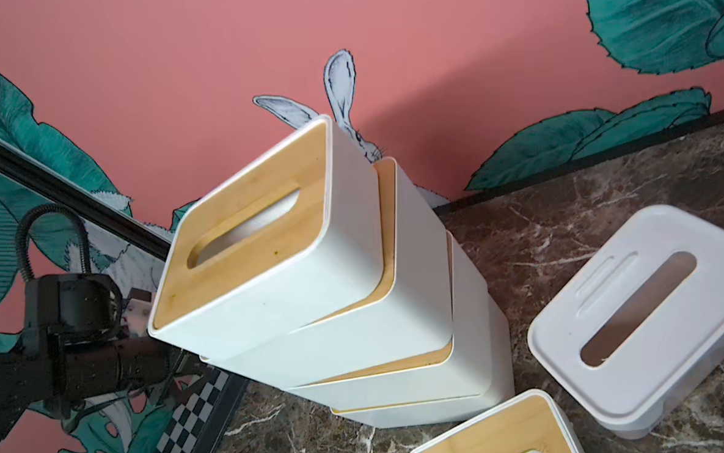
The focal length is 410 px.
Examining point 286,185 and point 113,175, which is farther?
point 113,175

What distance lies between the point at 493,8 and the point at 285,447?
0.627 m

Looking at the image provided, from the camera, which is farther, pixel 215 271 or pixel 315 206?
pixel 215 271

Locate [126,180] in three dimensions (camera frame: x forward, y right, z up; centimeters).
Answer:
(80.1, -42.1, 7.2)

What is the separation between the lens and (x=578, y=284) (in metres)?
0.392

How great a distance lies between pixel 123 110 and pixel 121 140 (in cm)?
6.8

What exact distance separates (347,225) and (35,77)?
2.060 feet

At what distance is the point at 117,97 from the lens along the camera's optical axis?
660mm

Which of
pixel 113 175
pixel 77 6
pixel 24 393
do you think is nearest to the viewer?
pixel 24 393

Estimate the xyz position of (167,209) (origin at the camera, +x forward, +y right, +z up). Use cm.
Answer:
(85.3, -37.5, 2.6)

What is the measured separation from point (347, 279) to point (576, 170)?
46.2 cm

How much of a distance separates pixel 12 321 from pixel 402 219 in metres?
0.748

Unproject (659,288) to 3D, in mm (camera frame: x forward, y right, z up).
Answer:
(348, 274, -53)

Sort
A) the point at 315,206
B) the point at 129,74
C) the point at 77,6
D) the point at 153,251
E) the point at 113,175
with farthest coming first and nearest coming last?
the point at 153,251 → the point at 113,175 → the point at 129,74 → the point at 77,6 → the point at 315,206

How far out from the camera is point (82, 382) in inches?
16.85

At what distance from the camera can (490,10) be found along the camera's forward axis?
458mm

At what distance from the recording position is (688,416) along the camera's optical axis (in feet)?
1.133

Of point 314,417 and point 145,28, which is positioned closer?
point 145,28

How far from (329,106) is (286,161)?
0.307 metres

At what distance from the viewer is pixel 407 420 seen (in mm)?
484

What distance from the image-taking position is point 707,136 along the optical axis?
471 mm

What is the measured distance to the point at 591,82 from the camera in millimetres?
493

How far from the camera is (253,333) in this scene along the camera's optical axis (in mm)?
307
